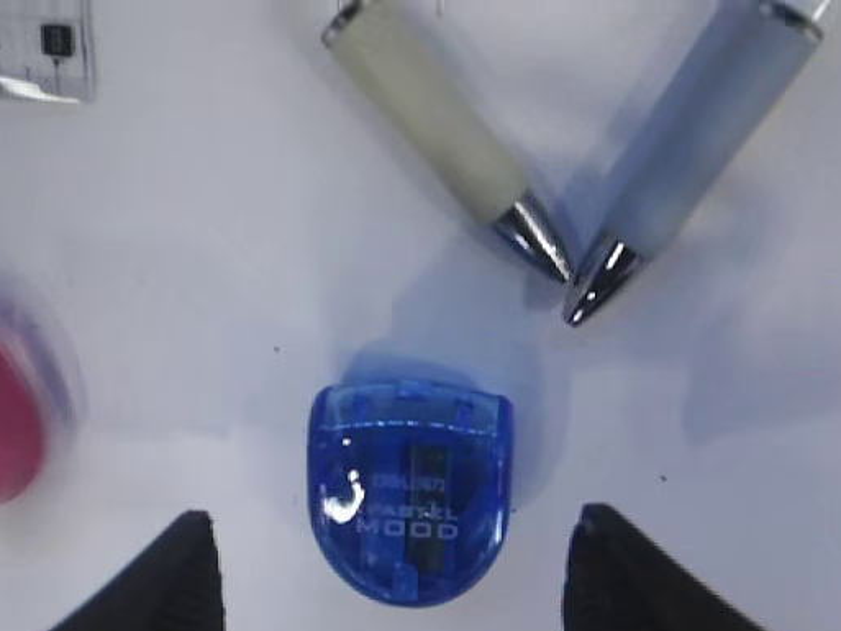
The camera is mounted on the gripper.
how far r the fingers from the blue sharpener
Approximately 19 millimeters
